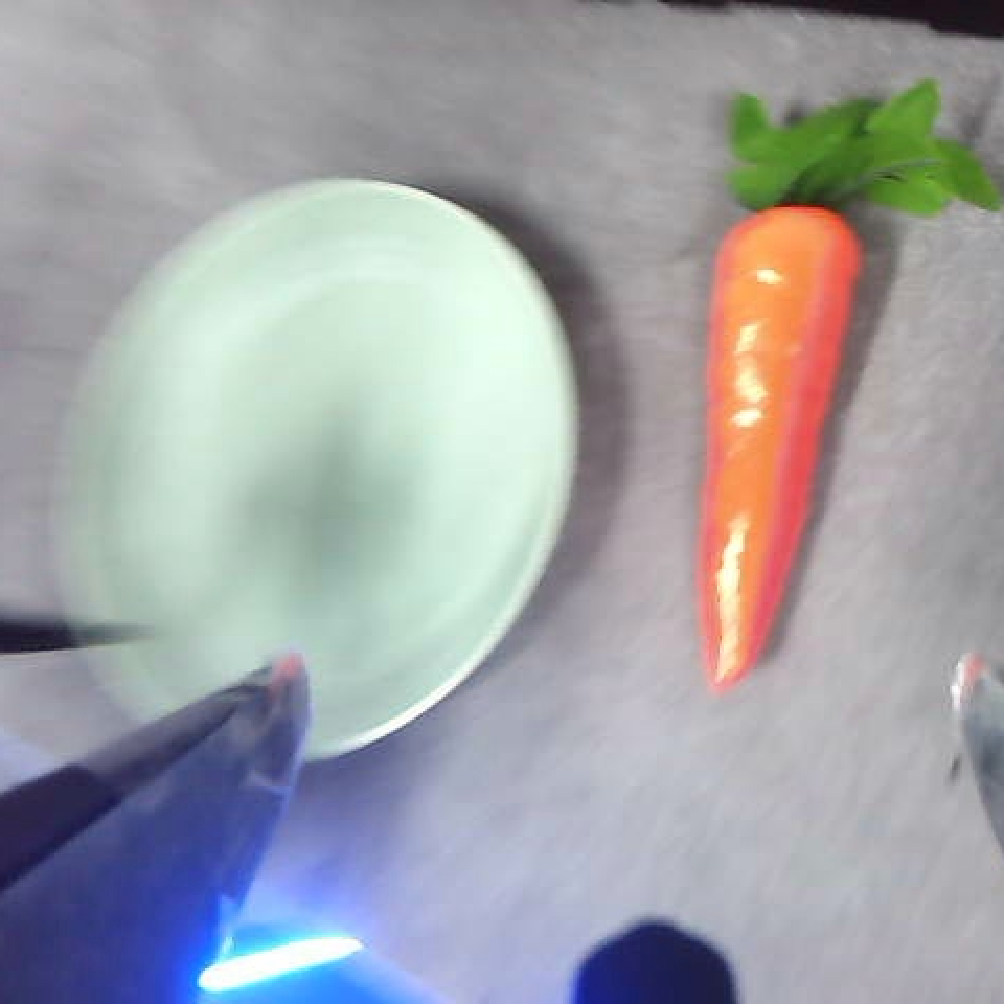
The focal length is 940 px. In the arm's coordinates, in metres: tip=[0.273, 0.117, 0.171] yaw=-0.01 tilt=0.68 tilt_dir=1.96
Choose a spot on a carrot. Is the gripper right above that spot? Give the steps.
Carrot: at (787, 262)
Where the gripper would land: (793, 713)
Error right in the picture ~ 0.009 m
Error up in the picture ~ 0.123 m
Picture right, in the arm's axes = (cos(yaw), sin(yaw)) = (cos(-0.01), sin(-0.01)) = (1.000, -0.010)
Picture up, in the arm's axes = (-sin(yaw), cos(yaw)) = (0.010, 1.000)
Move = error right * picture right + error up * picture up = 0.009 * (1.000, -0.010) + 0.123 * (0.010, 1.000) = (0.010, 0.123) m
Target = tip + move = (0.273, 0.117) + (0.010, 0.123) = (0.283, 0.240) m
Length of the move = sqrt(0.010**2 + 0.123**2) = 0.123 m
Lined up (within 0.02 m)? 0.123 >= 0.02, so no
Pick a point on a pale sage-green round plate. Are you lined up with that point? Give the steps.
Pale sage-green round plate: at (323, 438)
Where the gripper would land: (793, 713)
Error right in the picture ~ -0.168 m
Error up in the picture ~ 0.097 m
Picture right, in the arm's axes = (cos(yaw), sin(yaw)) = (cos(-0.01), sin(-0.01)) = (1.000, -0.010)
Picture up, in the arm's axes = (-sin(yaw), cos(yaw)) = (0.010, 1.000)
Move = error right * picture right + error up * picture up = -0.168 * (1.000, -0.010) + 0.097 * (0.010, 1.000) = (-0.167, 0.099) m
Target = tip + move = (0.273, 0.117) + (-0.167, 0.099) = (0.106, 0.216) m
Length of the move = sqrt((-0.167)**2 + 0.099**2) = 0.194 m
Lined up (within 0.02 m)? 0.194 >= 0.02, so no
